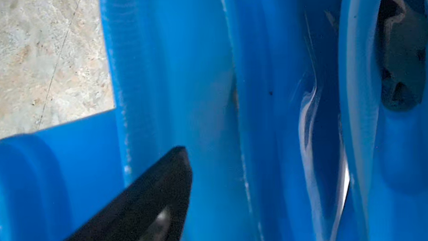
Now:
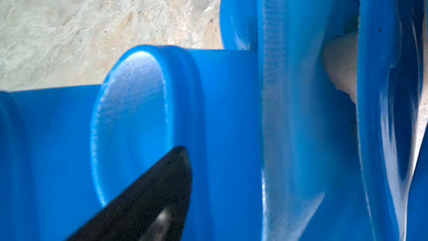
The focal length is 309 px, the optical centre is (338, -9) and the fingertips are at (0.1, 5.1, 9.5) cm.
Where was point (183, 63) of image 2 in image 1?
[25, 154]
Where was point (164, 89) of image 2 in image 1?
out of view
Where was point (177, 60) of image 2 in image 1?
[15, 154]
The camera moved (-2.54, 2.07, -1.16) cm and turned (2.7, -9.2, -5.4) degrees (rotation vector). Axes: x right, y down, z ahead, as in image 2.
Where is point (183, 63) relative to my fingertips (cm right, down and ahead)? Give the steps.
Same point in image 1: (25, 154)
Lens distortion: small
With the camera's turn undone = (25, 154) rotated by (-2.7, 9.2, 5.4) degrees = (95, 125)
Disparity in x = 95 - 183 = -88 px
Pixels from centre = 95 - 338 = -243 px
Depth = (focal length * move right - pixels from centre * move ahead) / disparity = (309 * (-2.54) - (-243) * (-1.16)) / (-88) = (-784.86 - 281.88) / (-88) = -1066.74 / (-88) = 12.1 cm
Right of the camera: about -6.1 cm
Down from the camera: about 2.7 cm
Offset = (right, down, depth) - fingertips = (-6.1, 2.7, 12.1) - (0.1, 5.1, 9.5) = (-6.2, -2.4, 2.6) cm
Would the fingertips close on that exact spot? no
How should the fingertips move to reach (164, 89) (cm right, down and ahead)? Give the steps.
Same point in image 1: out of view, so can't triangulate
Depth: about 11.9 cm
Right of the camera: about -6.8 cm
Down from the camera: about 3.5 cm
Offset = (right, down, depth) - fingertips = (-6.8, 3.5, 11.9) - (0.1, 5.1, 9.5) = (-6.9, -1.6, 2.4) cm
Would the fingertips close on that exact spot? no
